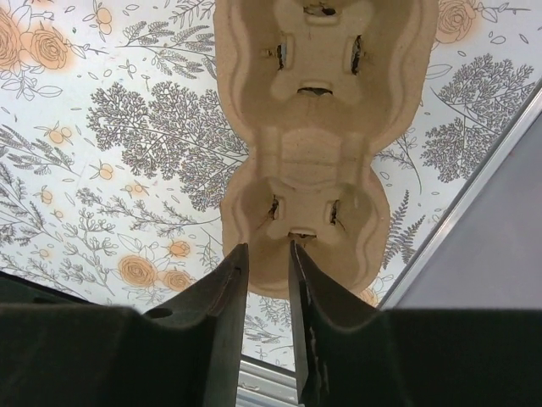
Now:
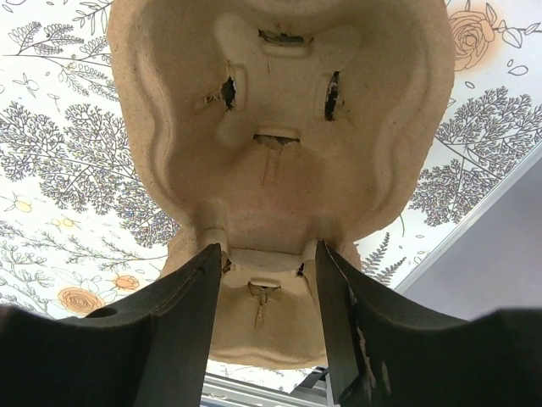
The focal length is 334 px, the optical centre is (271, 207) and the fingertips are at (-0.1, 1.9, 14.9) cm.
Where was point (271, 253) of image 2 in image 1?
[314, 165]
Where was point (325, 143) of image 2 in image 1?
[351, 93]
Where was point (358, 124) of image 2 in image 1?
[376, 60]
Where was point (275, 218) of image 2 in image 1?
[317, 134]
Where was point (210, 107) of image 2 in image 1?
[270, 58]
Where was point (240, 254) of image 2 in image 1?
[289, 169]
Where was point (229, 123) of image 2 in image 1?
[280, 80]
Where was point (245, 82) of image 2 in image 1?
[293, 47]
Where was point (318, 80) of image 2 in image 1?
[346, 42]
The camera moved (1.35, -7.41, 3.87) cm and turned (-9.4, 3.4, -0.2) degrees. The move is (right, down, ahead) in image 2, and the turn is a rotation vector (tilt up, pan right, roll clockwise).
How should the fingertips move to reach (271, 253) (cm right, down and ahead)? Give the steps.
Match in image 1: (314, 165)
Lens distortion: small
Without the rotation = (314, 165) rotated by (9.4, -3.4, 0.2) degrees = (295, 108)
Disparity in y = 108 − 253 = -145 px
Pixels from centre = 108 − 207 = -99 px
Depth = (focal length × move down − pixels from centre × move ahead) ÷ disparity = (334 × (-7.41) − (-99) × 3.87) ÷ (-145) = (-2474.94 − (-383.13)) ÷ (-145) = -2091.81 ÷ (-145) = 14.4 cm
Right of the camera = (x − centre x) × depth ÷ focal length = (271 − 271) × 14.4 ÷ 334 = 0.0 cm
Down from the camera = (y − centre y) × depth ÷ focal length = (253 − 207) × 14.4 ÷ 334 = 2.0 cm
From the fingertips = (right, down, depth) − fingertips = (0.0, 2.0, 14.4) − (-0.1, 1.9, 14.9) = (0.1, 0.1, -0.5) cm
Between the fingers? yes
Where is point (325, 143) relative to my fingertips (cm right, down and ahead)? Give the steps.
Match in image 1: (351, 93)
Lens distortion: small
Without the rotation = (351, 93) rotated by (9.4, -3.4, 0.2) degrees = (336, 30)
Disparity in y = 30 − 143 = -113 px
Pixels from centre = 30 − 207 = -177 px
Depth = (focal length × move down − pixels from centre × move ahead) ÷ disparity = (334 × (-7.41) − (-177) × 3.87) ÷ (-113) = (-2474.94 − (-684.99)) ÷ (-113) = -1789.95 ÷ (-113) = 15.8 cm
Right of the camera = (x − centre x) × depth ÷ focal length = (325 − 271) × 15.8 ÷ 334 = 2.6 cm
Down from the camera = (y − centre y) × depth ÷ focal length = (143 − 207) × 15.8 ÷ 334 = -3.0 cm
From the fingertips = (right, down, depth) − fingertips = (2.6, -3.0, 15.8) − (-0.1, 1.9, 14.9) = (2.7, -4.9, 0.9) cm
Between the fingers? no
